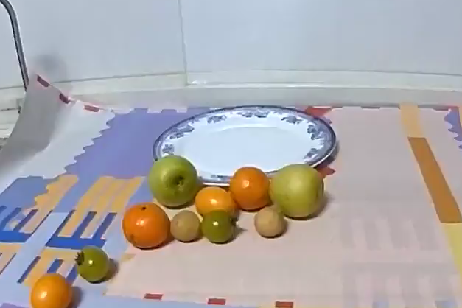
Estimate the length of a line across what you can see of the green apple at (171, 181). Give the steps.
Real span ≈ 4.8 cm
Edge pixels: (149, 189), (196, 173)
Apparent span = √((196 − 149)² + (189 − 173)²) = 50 px
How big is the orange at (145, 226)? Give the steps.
Real span ≈ 3.9 cm
Edge pixels: (145, 203), (145, 248)
Apparent span = 248 − 203 = 45 px
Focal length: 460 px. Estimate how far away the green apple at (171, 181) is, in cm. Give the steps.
Distance from the camera = focal length × real span / apparent span = 460 × 4.8 / 50 = 44.2 cm
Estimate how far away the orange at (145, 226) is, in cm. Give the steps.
Distance from the camera = focal length × real span / apparent span = 460 × 3.9 / 45 = 39.9 cm
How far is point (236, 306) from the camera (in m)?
0.320
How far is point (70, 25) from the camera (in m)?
0.613
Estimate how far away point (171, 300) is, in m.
0.326
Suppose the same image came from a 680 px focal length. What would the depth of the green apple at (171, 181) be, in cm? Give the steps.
Distance from the camera = focal length × real span / apparent span = 680 × 4.8 / 50 = 65.3 cm
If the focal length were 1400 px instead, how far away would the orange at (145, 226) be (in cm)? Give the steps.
Distance from the camera = focal length × real span / apparent span = 1400 × 3.9 / 45 = 121.3 cm
